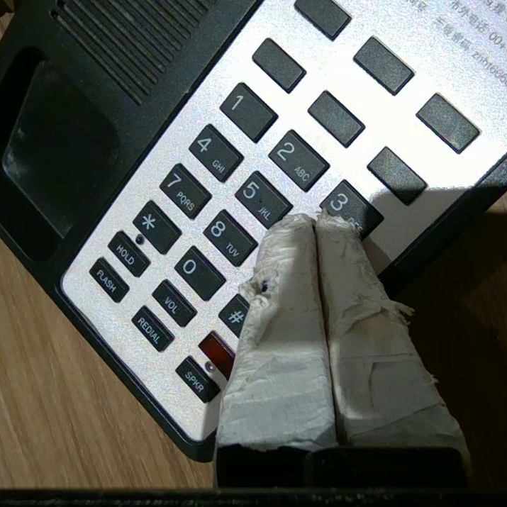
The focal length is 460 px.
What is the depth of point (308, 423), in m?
0.073
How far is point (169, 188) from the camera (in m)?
0.142
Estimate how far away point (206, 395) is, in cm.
14.8
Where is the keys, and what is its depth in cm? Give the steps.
Pixel: (242, 191)
Edges: (245, 182), (281, 218)
Apparent size = √((281 − 245)² + (218 − 182)²) = 51 px
True size ≈ 1.5 cm
Distance from the camera = focal length × true size / apparent size = 460 × 1.5 / 51 = 13.5 cm
